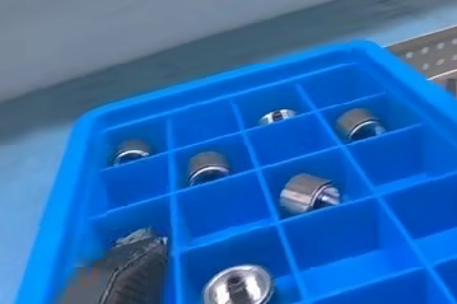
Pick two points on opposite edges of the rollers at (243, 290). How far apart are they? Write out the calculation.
Real span ≈ 3.4 cm
Endpoints: (202, 300), (273, 283)
Apparent span = √((273 - 202)² + (300 - 283)²) = 73 px
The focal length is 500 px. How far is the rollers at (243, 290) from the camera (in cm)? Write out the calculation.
Depth = focal length × real span / apparent span = 500 × 3.4 / 73 = 23.3 cm
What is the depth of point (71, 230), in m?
0.259
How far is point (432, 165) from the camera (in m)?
0.295
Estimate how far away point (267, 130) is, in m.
0.338
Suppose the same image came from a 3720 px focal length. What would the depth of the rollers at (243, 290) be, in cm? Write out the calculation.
Depth = focal length × real span / apparent span = 3720 × 3.4 / 73 = 173.3 cm
